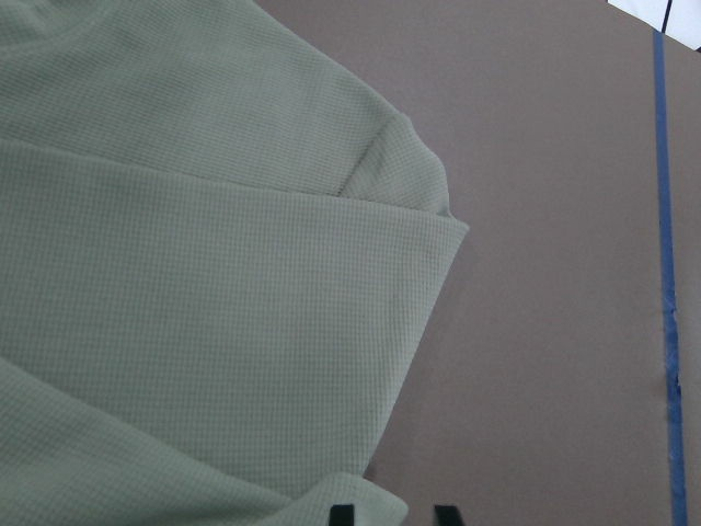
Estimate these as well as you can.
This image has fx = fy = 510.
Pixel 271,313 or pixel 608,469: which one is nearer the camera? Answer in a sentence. That would be pixel 271,313.
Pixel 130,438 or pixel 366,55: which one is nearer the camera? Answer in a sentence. That would be pixel 130,438.
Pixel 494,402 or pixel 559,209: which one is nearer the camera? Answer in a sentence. That would be pixel 494,402.
